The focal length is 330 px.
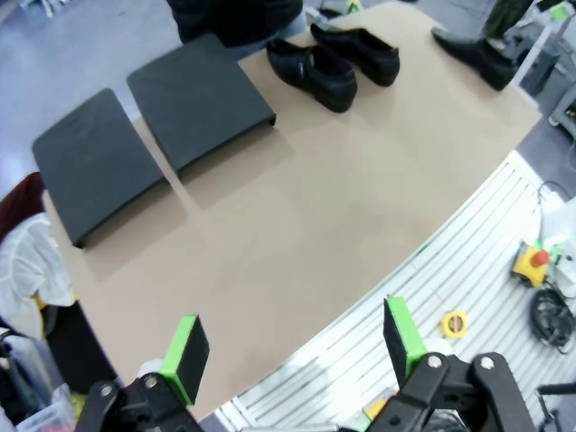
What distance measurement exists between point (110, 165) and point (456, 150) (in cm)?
70.7

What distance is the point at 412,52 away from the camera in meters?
0.78

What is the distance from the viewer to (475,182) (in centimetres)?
62.9

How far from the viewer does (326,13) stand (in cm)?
203.0

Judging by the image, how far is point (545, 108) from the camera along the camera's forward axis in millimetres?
1934

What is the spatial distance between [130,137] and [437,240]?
0.69 metres

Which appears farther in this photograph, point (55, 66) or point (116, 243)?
point (55, 66)

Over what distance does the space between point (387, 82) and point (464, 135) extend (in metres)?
0.22

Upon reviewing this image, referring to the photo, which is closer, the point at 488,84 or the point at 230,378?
the point at 230,378

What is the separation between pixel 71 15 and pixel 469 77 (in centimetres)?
357.8

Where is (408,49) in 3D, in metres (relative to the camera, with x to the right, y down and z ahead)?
(0.328, -0.456, 0.785)

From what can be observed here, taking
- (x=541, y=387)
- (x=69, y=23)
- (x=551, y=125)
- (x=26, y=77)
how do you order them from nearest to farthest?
(x=541, y=387)
(x=551, y=125)
(x=26, y=77)
(x=69, y=23)

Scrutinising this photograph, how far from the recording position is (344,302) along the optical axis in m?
0.54

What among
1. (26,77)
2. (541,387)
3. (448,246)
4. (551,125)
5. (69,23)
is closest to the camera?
(541,387)

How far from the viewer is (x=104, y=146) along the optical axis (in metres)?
0.54

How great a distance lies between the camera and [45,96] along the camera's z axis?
1.93m

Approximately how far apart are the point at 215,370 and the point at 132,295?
0.655 ft

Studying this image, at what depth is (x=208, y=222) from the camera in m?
0.59

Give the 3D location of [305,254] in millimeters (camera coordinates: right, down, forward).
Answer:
(31, 66, 568)

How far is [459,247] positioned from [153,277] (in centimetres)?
66.9

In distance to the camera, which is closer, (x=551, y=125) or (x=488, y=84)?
(x=488, y=84)

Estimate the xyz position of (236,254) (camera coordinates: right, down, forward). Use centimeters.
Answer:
(-8.9, 6.6, 56.6)

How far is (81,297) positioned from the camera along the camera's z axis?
0.53m
